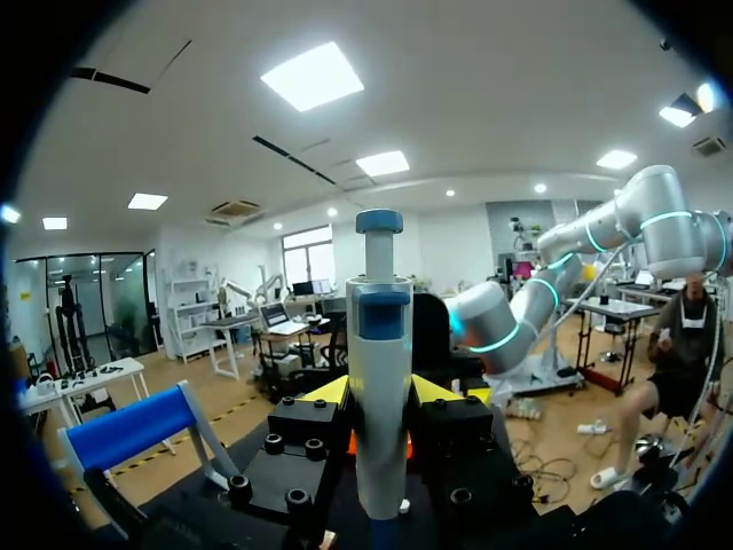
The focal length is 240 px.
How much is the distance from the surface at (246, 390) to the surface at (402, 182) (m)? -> roughly 3.68 m
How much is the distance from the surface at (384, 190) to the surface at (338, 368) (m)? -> roughly 3.24 m
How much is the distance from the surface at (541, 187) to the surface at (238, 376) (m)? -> roughly 6.00 m
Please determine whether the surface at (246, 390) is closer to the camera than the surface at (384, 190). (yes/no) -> yes
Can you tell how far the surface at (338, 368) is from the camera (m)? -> roughly 1.50 m
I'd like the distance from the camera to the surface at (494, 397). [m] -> roughly 1.42 m
